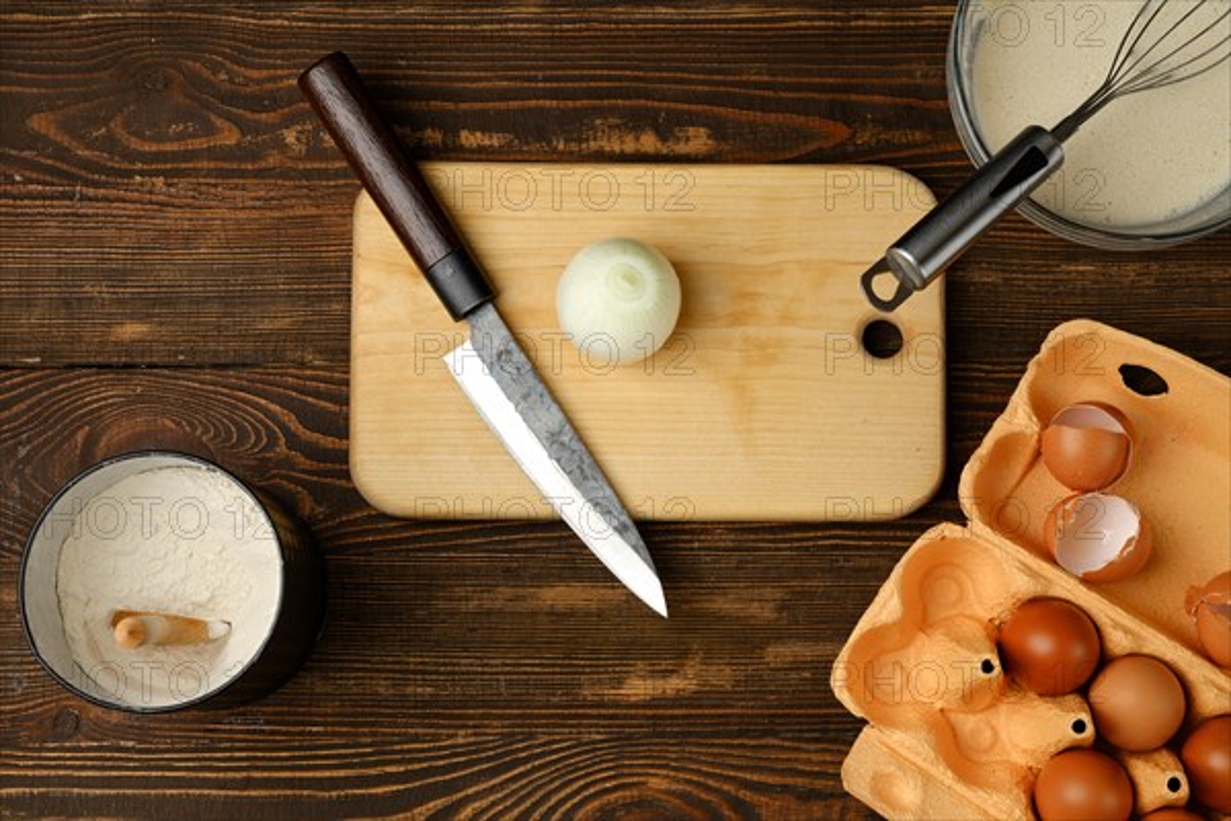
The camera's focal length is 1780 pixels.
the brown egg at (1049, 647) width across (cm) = 4.2
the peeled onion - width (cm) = 5.5
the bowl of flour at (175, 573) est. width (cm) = 11.0
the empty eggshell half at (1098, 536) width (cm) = 4.6
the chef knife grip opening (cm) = 3.1
